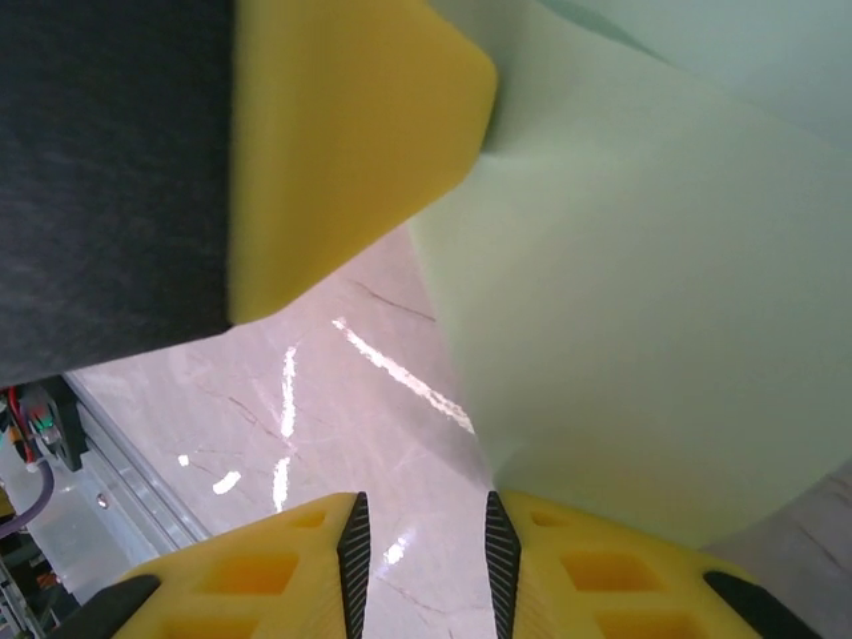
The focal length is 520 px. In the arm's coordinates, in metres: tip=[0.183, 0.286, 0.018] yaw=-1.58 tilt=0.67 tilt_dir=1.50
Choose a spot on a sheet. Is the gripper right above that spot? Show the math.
Sheet: at (654, 306)
Spot straight below the gripper: (464, 483)
Offset right in the picture ≈ 0.029 m
Offset up in the picture ≈ 0.044 m
Picture right, in the arm's axes = (cos(yaw), sin(yaw)) = (cos(-1.58), sin(-1.58)) = (-0.009, -1.000)
Picture up, in the arm's axes = (-sin(yaw), cos(yaw)) = (1.000, -0.009)
Move = offset right × picture right + offset up × picture up = 0.029 × (-0.009, -1.000) + 0.044 × (1.000, -0.009) = (0.044, -0.029) m
New position = tip + move = (0.183, 0.286) + (0.044, -0.029) = (0.227, 0.257) m
Distance to move = √(0.044² + (-0.029)²) = 0.053 m
Lined up (within 0.02 m)? 0.053 ≥ 0.02, so no
